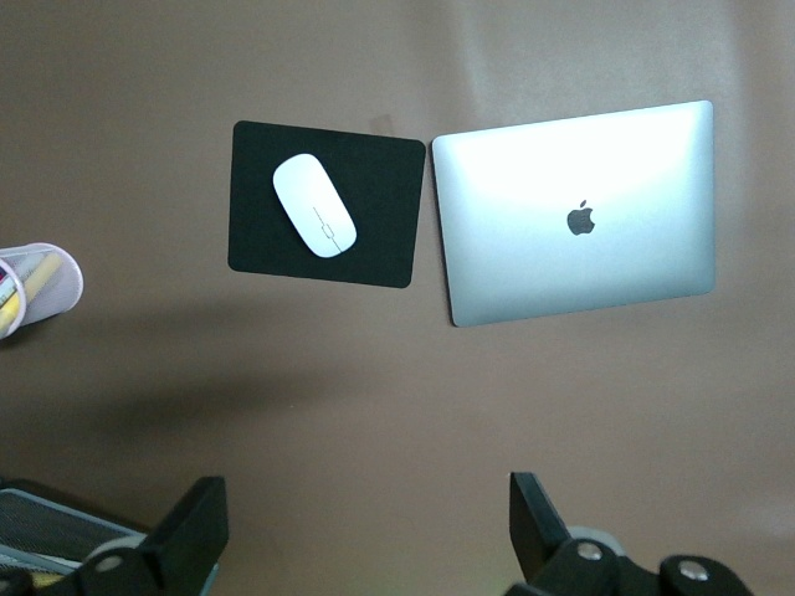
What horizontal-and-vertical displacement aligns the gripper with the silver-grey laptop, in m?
0.204 right, then 0.128 up
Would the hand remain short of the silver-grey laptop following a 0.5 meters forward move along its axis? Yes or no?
no
